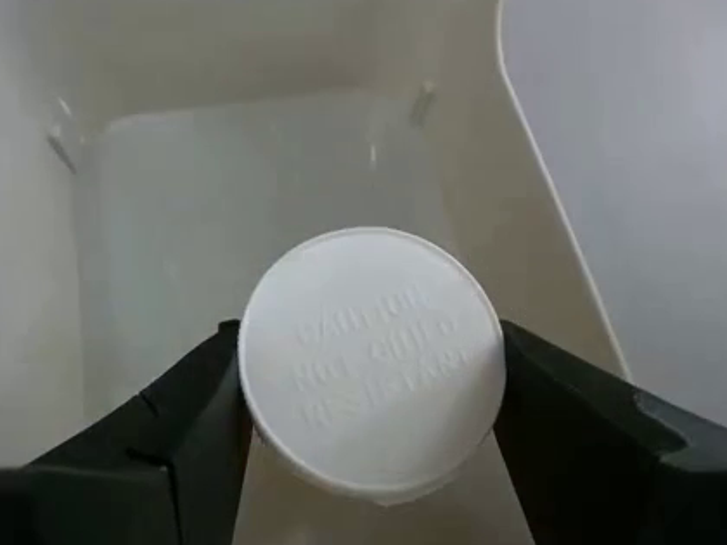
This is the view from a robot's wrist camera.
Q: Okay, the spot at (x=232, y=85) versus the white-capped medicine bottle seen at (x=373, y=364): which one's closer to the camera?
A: white-capped medicine bottle seen at (x=373, y=364)
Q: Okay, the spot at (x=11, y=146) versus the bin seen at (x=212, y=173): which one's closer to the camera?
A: spot at (x=11, y=146)
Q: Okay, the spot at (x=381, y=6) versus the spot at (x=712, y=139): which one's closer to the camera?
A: spot at (x=381, y=6)
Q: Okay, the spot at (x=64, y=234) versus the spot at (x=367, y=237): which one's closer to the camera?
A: spot at (x=367, y=237)
